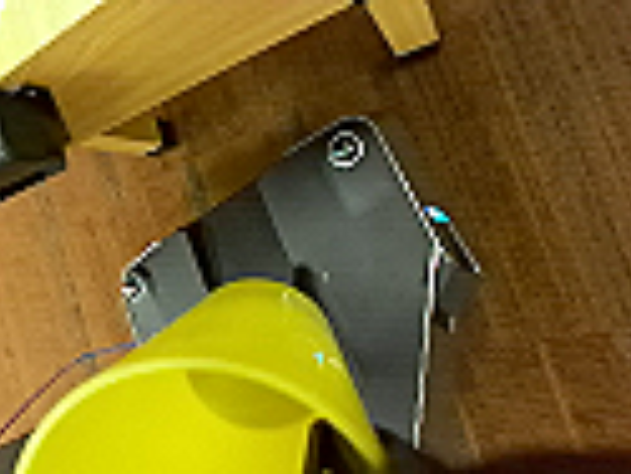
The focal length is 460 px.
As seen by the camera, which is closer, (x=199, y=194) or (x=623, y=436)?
(x=623, y=436)

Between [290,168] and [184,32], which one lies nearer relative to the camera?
[184,32]

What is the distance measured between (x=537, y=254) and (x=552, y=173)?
0.495ft

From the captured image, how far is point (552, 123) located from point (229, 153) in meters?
0.69

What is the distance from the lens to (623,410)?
86.3 cm

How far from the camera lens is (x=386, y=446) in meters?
0.10

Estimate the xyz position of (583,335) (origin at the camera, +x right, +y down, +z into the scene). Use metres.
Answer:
(0.486, 0.181, 0.878)

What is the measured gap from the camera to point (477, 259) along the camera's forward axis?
0.93 meters

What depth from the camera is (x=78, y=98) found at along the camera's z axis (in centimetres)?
35.7

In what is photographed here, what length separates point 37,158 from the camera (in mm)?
327

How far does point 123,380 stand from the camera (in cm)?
12.2

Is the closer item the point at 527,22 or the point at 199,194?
the point at 527,22

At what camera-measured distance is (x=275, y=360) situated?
0.388ft

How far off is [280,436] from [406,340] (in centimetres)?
53.2

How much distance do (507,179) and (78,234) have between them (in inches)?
47.80

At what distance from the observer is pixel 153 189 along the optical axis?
4.062 ft

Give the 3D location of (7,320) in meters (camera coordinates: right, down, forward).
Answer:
(-1.121, 0.305, 1.572)
